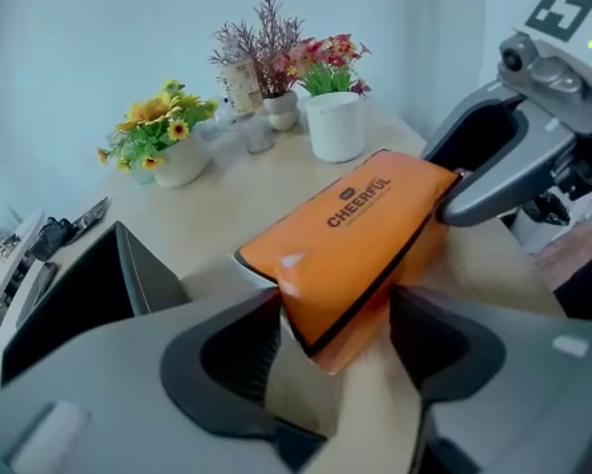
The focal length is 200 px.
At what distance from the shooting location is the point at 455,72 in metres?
0.45

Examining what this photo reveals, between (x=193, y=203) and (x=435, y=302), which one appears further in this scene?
(x=193, y=203)

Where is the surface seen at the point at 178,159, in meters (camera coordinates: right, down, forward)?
(-0.218, -0.131, 0.332)

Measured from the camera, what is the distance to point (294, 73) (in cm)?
25.1

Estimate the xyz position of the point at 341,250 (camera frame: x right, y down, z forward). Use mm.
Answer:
(21, 7, 95)

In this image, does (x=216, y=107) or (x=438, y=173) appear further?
(x=216, y=107)

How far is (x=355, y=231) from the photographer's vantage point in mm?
97

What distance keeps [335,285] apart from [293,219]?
4.2cm

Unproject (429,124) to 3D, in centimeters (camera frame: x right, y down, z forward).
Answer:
(57.1, -47.4, 65.4)

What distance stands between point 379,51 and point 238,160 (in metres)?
0.66

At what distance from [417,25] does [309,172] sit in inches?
29.41

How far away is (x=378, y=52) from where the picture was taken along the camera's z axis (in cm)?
48.5

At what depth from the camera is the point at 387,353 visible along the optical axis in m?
0.13

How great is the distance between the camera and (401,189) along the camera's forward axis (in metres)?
0.11

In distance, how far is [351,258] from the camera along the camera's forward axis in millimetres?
92

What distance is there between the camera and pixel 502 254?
133 millimetres

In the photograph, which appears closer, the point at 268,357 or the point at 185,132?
the point at 268,357

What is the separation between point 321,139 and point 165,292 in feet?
0.84

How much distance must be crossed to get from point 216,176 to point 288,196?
174 mm

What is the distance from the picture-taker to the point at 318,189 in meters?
0.26

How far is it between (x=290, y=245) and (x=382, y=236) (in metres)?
0.05

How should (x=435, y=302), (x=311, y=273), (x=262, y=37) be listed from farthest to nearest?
1. (x=262, y=37)
2. (x=311, y=273)
3. (x=435, y=302)

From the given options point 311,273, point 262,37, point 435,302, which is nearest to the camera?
point 435,302
